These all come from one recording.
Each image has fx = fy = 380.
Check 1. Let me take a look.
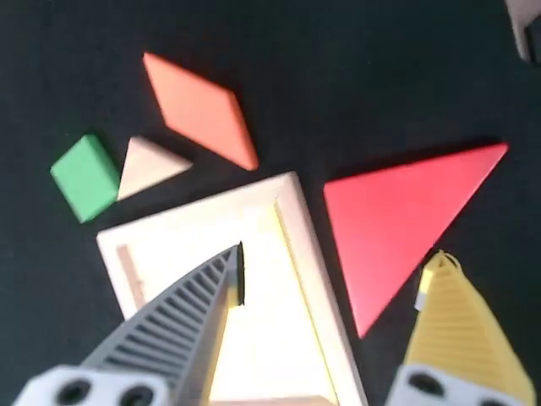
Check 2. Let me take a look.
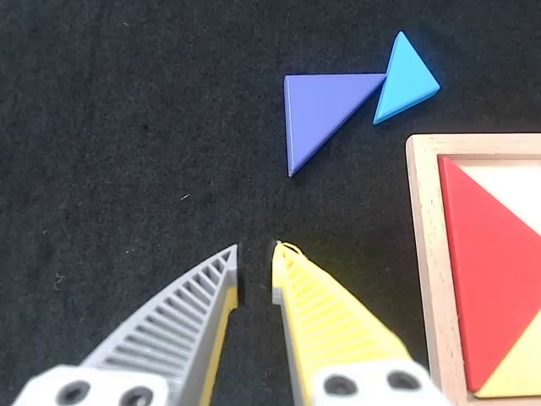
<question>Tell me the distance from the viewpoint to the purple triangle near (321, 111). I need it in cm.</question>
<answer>17.3</answer>
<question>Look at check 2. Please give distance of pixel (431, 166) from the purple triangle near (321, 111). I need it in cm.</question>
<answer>5.4</answer>
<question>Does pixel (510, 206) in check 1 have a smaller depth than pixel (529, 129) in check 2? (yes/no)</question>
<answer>yes</answer>
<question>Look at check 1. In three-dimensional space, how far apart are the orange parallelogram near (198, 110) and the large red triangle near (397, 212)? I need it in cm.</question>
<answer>10.0</answer>
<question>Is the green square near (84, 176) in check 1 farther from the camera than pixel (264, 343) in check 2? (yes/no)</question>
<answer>yes</answer>
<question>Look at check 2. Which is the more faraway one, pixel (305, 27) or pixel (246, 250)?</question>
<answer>pixel (305, 27)</answer>
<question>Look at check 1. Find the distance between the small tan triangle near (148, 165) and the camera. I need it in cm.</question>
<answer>19.8</answer>
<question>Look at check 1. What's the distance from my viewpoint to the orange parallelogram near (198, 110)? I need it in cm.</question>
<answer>18.0</answer>
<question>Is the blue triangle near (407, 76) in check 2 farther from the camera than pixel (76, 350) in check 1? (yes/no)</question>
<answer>no</answer>
